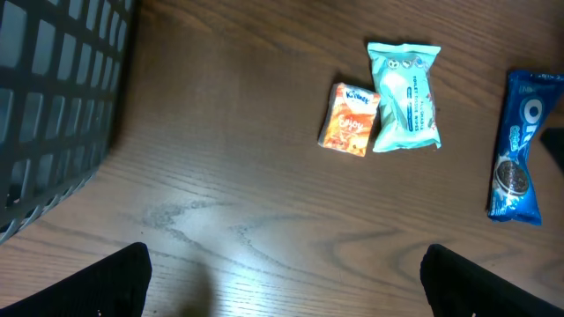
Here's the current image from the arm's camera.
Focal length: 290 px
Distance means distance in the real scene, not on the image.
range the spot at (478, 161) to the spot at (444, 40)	165 millimeters
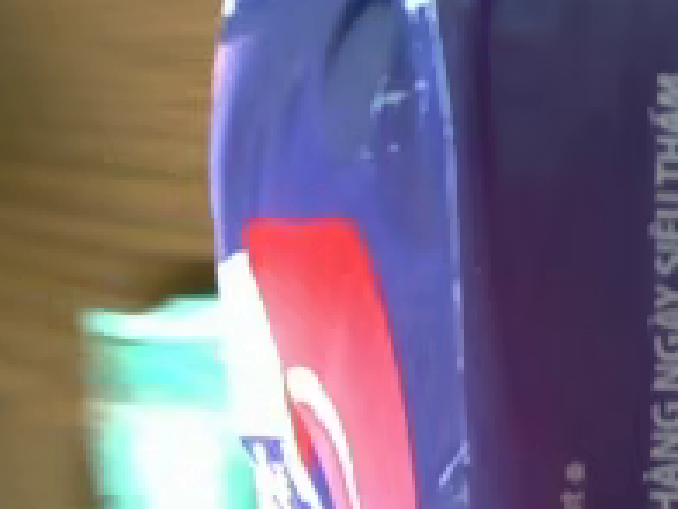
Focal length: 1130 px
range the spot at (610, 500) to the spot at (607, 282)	15 millimeters
